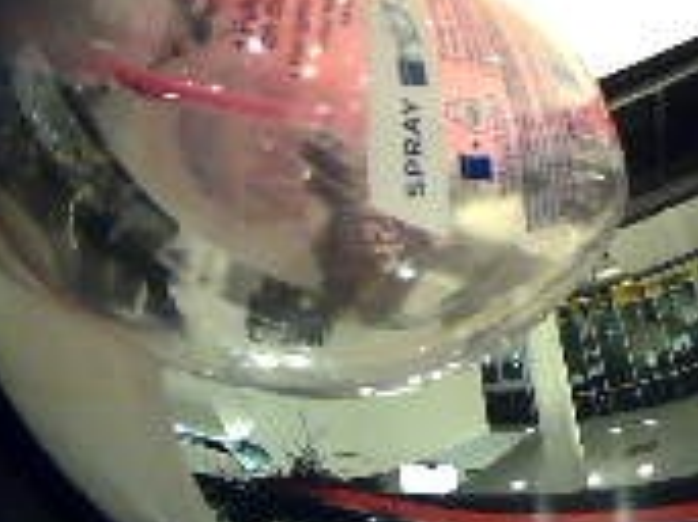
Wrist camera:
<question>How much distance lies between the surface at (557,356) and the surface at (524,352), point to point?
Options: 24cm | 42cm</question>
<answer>42cm</answer>
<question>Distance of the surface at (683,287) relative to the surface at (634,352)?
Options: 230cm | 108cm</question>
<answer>108cm</answer>
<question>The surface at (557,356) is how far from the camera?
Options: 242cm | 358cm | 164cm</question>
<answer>358cm</answer>
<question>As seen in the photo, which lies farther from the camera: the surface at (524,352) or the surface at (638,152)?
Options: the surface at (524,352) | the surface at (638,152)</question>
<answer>the surface at (524,352)</answer>
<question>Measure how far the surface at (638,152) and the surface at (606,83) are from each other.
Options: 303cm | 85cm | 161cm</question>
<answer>85cm</answer>
